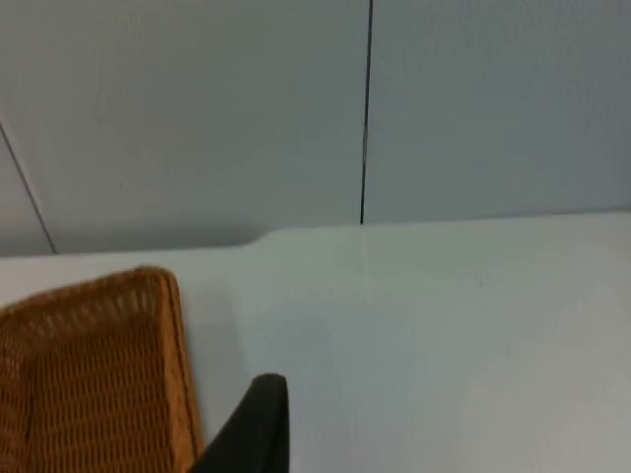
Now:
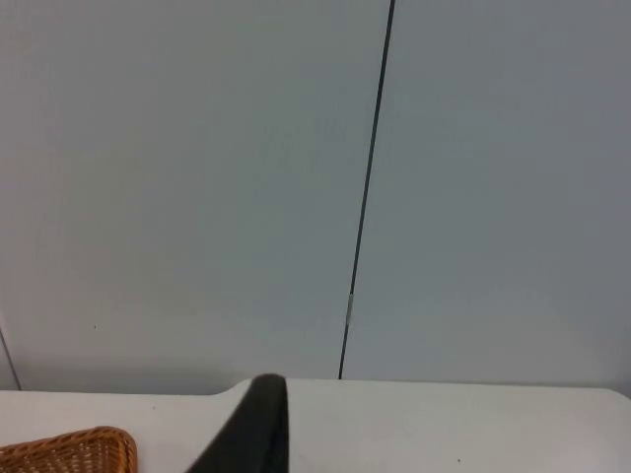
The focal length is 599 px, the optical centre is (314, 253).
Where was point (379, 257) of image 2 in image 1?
[391, 85]
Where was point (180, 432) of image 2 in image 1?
[215, 277]
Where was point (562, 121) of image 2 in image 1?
out of view
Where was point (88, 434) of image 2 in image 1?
[130, 273]
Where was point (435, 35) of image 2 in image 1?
out of view
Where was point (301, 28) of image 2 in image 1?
out of view
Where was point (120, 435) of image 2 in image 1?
[160, 272]
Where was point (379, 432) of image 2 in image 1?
[402, 264]
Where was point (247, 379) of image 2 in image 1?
[273, 230]
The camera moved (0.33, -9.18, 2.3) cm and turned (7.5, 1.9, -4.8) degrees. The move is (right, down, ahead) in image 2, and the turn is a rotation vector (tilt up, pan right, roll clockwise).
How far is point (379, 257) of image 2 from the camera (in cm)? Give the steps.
Match in image 1: (391, 85)
Lens distortion: small
Without the rotation = (391, 85) rotated by (-7.5, -1.9, 4.8) degrees = (379, 173)
Parallax in y = 173 - 257 = -84 px
Pixels from centre = 173 - 253 = -80 px
Depth = (focal length * move down - pixels from centre * move ahead) / parallax = (599 * (-9.18) - (-80) * 2.3) / (-84) = (-5498.82 - (-184)) / (-84) = -5314.82 / (-84) = 63.3 cm
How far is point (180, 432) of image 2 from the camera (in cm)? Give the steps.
Match in image 1: (215, 277)
Lens distortion: small
Without the rotation = (215, 277) rotated by (-7.5, -1.9, 4.8) degrees = (188, 347)
Parallax in y = 347 - 432 = -85 px
Pixels from centre = 347 - 253 = 94 px
Depth = (focal length * move down - pixels from centre * move ahead) / parallax = (599 * (-9.18) - 94 * 2.3) / (-85) = (-5498.82 - 216.2) / (-85) = -5715.02 / (-85) = 67.2 cm
